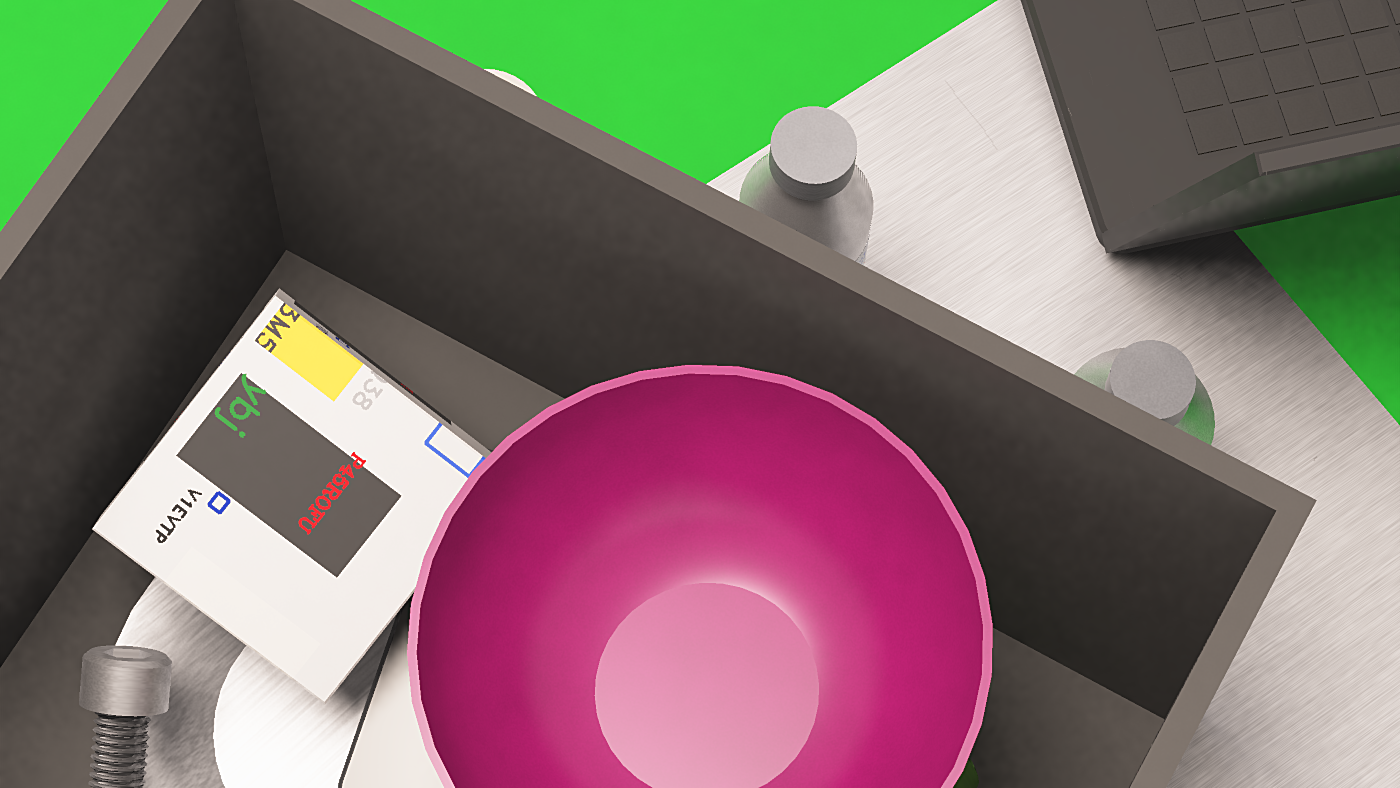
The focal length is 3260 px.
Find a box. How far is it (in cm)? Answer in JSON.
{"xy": [295, 496], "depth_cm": 112.9}
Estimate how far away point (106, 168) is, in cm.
105.6
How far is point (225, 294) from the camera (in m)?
1.225
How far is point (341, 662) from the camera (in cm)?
113.7
